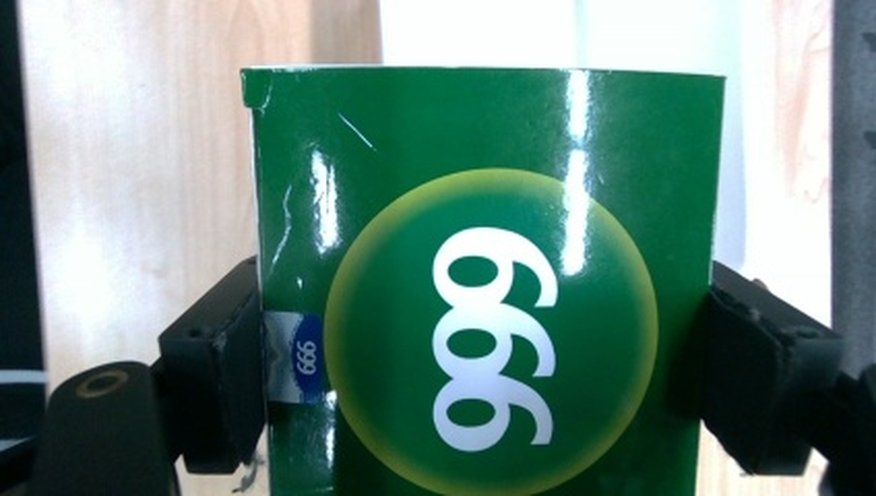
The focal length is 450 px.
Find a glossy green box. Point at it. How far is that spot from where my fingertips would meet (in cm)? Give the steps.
Where the fingertips would meet: pixel (472, 273), depth ≈ 11.2 cm
Glossy green box: pixel (488, 197), depth ≈ 7.3 cm
Forward = object depth - fingertip depth = 7.3 - 11.2 = -3.9 cm
Right of the fingertips ≈ 0.0 cm
Down from the fingertips ≈ -1.5 cm
Straight-line distance = √(forward² + right² + down²) = √((-3.9)² + 0.0² + (-1.5)²) = 4.2 cm
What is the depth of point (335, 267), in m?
0.075
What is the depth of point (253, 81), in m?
0.071
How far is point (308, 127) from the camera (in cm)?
7.1
